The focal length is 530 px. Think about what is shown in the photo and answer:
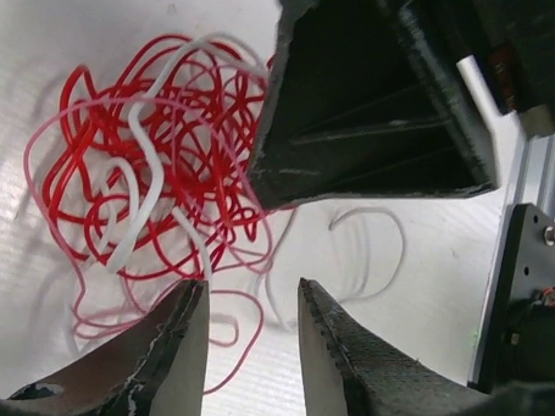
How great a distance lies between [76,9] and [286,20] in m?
0.13

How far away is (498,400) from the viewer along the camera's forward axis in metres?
0.03

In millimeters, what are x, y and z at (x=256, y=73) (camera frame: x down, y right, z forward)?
(-58, -9, 232)

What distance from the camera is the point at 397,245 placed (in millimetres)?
308

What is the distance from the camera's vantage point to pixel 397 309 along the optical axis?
0.996 feet

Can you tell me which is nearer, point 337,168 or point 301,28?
point 301,28

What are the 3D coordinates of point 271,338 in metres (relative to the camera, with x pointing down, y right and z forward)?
(0.062, -0.003, 0.250)

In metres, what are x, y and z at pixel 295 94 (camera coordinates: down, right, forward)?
(-0.029, 0.005, 0.140)

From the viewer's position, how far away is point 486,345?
13.92 inches

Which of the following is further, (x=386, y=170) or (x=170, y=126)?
(x=170, y=126)

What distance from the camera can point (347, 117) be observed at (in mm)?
141

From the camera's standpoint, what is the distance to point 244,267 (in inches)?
9.61

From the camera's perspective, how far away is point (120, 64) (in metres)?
0.22

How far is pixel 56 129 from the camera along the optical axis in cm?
19.9

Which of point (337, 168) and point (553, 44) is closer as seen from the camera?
point (553, 44)

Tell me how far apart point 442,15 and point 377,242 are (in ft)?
0.64

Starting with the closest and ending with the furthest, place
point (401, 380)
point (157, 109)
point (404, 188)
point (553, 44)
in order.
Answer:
point (401, 380) < point (553, 44) < point (404, 188) < point (157, 109)

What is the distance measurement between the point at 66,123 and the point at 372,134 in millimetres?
121

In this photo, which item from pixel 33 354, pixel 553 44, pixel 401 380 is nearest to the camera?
pixel 401 380

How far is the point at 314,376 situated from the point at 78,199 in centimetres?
13.3

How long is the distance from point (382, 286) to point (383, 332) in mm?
26

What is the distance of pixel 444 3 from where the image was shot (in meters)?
0.11

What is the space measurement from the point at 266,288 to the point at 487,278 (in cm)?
18.3
